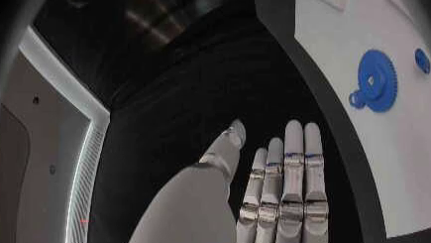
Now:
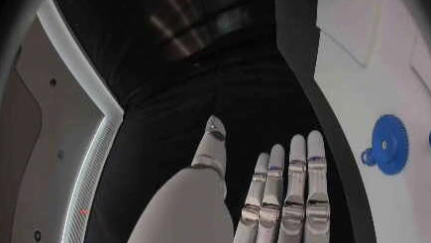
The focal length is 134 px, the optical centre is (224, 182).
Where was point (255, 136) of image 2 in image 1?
[243, 110]
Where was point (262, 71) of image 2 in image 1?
[245, 46]
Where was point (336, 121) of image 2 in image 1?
[321, 75]
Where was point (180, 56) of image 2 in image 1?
[160, 44]
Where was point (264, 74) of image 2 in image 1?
[247, 49]
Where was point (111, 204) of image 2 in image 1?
[108, 207]
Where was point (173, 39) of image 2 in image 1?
[151, 29]
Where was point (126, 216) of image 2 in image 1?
[124, 215]
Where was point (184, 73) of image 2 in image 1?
[166, 61]
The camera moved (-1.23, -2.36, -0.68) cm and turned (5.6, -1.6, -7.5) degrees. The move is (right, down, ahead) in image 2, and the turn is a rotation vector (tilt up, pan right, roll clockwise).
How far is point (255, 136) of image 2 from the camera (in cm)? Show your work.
Match in image 1: (243, 110)
Lens distortion: too large to triangulate
Depth by eye ≈ 79.9 cm
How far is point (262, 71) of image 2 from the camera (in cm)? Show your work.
Match in image 1: (245, 46)
Lens distortion: too large to triangulate
Depth by eye ≈ 96.0 cm
